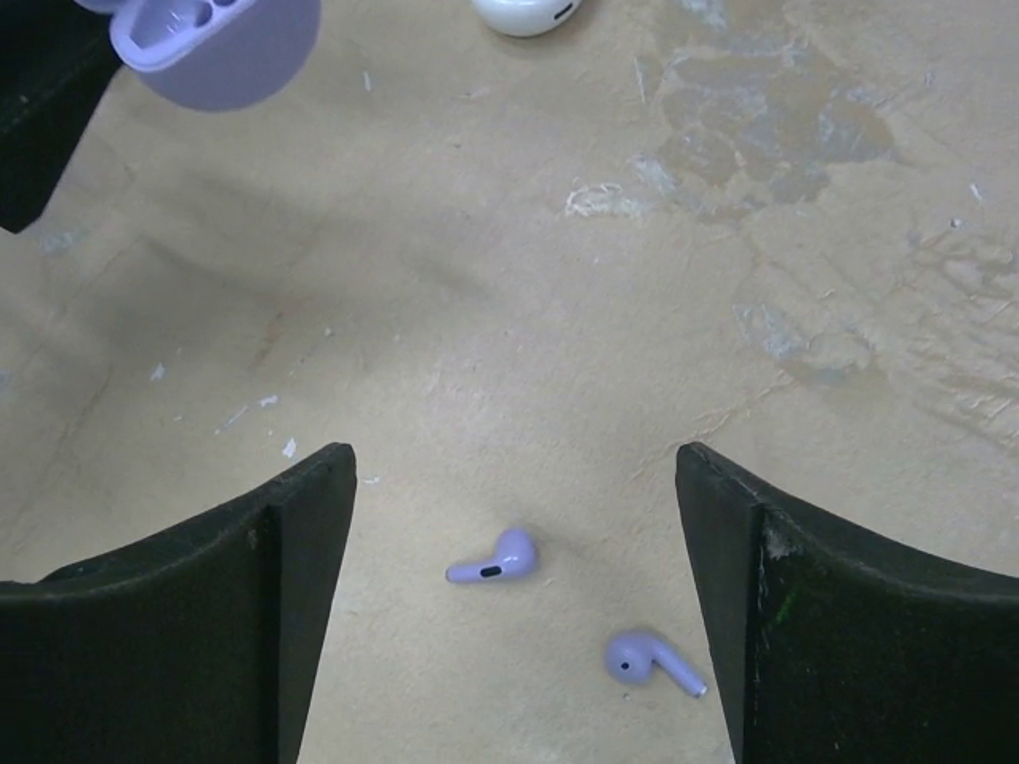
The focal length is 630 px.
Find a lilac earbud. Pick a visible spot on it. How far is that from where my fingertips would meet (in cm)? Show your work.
Where the fingertips would meet: pixel (515, 457), depth ≈ 15.0 cm
Lilac earbud: pixel (634, 651), depth ≈ 19.8 cm
Forward = object depth − fingertip depth = 19.8 − 15.0 = 4.8 cm
Right of the fingertips ≈ 3.8 cm
Down from the fingertips ≈ 6.7 cm
Total distance = √(forward² + right² + down²) = √(4.8² + 3.8² + 6.7²) = 9.1 cm
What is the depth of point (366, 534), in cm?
23.2
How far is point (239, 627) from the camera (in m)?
0.089
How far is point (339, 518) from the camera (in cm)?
13.8
